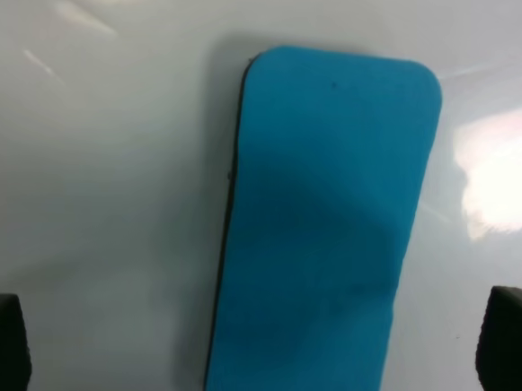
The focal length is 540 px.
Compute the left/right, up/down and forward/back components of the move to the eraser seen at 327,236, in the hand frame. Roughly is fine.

0.02 m right, 0.01 m up, 0.03 m forward

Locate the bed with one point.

There isn't a bed in this view.

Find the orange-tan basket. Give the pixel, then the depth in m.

I can't spot any orange-tan basket.

